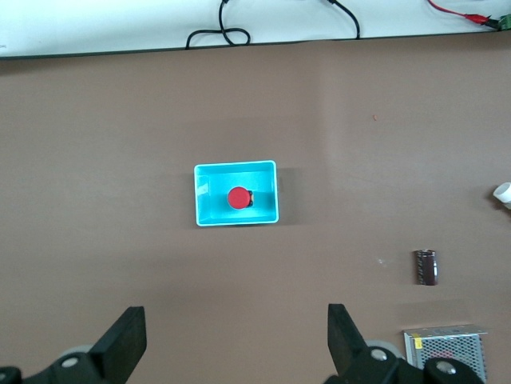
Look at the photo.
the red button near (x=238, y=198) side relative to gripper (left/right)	left
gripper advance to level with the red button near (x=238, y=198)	36.7 centimeters
